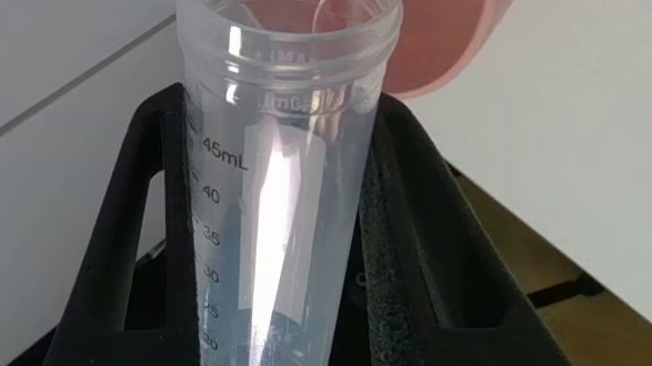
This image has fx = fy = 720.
<question>Can you tell me which is farther away, the point at x=109, y=74 or the point at x=612, y=254?</question>
<answer>It's the point at x=109, y=74.</answer>
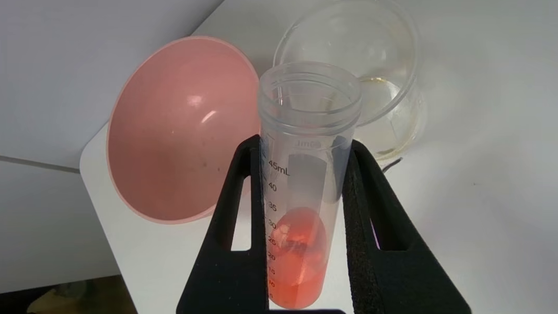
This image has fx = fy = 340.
<question>Can you tell me which is farther away, the point at x=488, y=221 or the point at x=109, y=304?</question>
<answer>It's the point at x=109, y=304.</answer>
